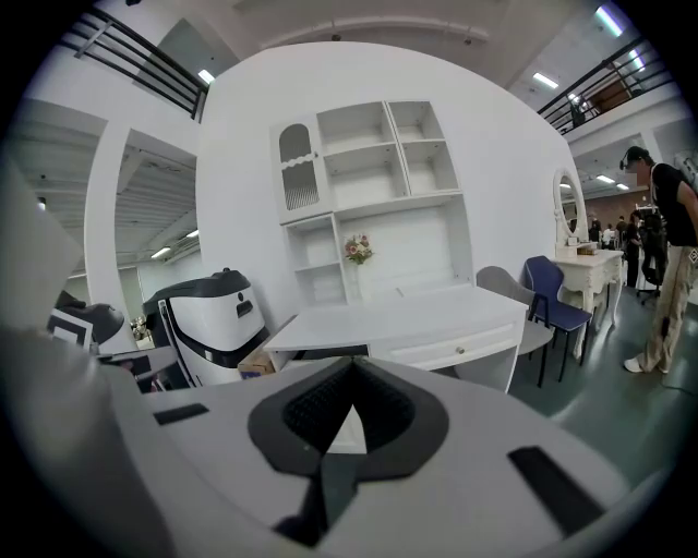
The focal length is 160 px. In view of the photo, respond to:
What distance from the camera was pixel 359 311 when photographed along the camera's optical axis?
2.556 feet

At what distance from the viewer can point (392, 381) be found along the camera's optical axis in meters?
0.07

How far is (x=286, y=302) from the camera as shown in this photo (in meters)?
1.18

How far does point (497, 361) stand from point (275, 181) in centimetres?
154.4

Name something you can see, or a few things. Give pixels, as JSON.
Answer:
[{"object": "person", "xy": [678, 223]}]

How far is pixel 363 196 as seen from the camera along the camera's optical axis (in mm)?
1011

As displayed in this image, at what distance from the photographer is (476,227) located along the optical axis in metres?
0.98

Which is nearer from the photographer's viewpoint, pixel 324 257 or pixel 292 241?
pixel 292 241

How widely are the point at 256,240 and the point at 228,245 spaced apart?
301 mm

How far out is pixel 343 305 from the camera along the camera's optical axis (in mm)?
906

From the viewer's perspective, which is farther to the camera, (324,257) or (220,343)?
(324,257)

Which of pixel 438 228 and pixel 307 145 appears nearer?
pixel 307 145

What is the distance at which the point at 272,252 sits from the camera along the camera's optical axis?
1.13m

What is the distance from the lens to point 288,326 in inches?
28.76

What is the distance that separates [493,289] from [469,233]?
1.670ft

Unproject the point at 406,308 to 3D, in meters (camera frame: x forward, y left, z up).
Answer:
(0.705, -0.229, -0.129)

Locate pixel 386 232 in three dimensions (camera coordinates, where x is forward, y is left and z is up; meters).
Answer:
(1.040, -0.211, 0.306)

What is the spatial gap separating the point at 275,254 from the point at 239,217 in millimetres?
453
